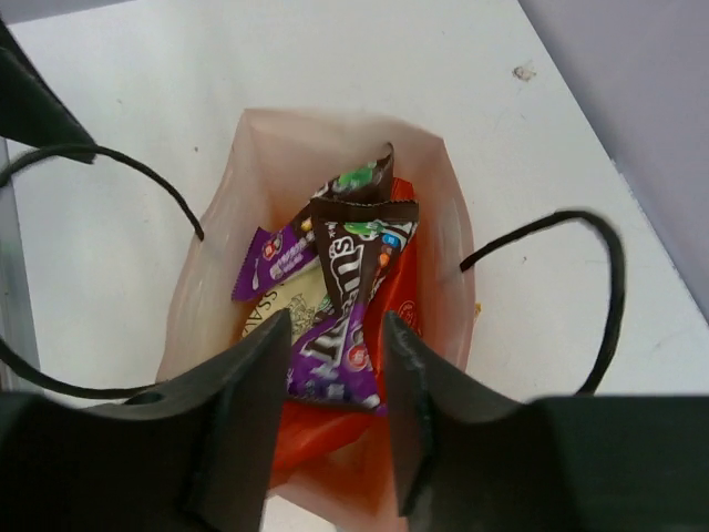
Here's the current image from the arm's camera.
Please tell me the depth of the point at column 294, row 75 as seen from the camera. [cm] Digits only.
56
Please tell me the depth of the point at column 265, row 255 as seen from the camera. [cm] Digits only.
27
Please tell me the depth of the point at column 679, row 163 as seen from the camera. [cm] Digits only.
48
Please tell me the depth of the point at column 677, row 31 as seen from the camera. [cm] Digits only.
44
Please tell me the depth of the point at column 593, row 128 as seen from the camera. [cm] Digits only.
58
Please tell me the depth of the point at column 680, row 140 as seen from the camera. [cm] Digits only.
47
